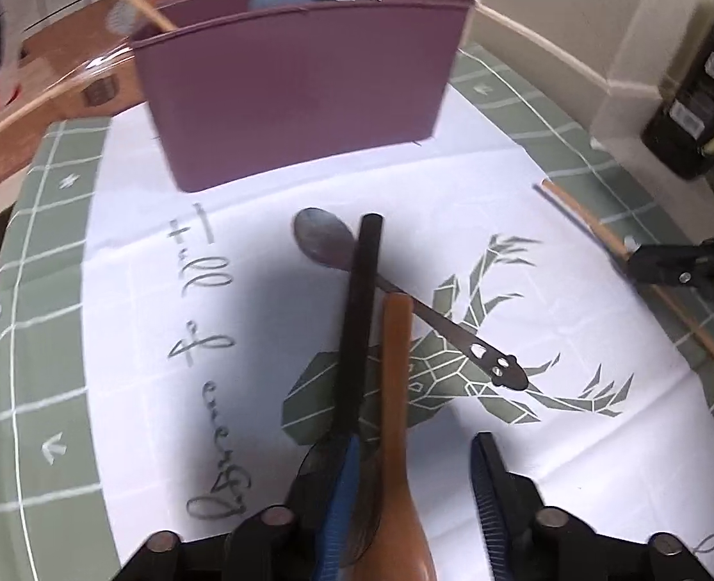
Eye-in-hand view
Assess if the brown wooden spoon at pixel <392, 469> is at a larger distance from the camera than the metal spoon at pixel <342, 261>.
no
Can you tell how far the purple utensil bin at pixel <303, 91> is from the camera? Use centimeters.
about 19.7 cm
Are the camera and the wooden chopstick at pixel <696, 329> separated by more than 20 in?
no
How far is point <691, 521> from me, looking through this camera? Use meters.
about 0.115 m
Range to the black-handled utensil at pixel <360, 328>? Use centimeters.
about 17.2 cm
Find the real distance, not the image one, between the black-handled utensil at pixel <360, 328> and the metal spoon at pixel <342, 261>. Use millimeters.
about 40 mm
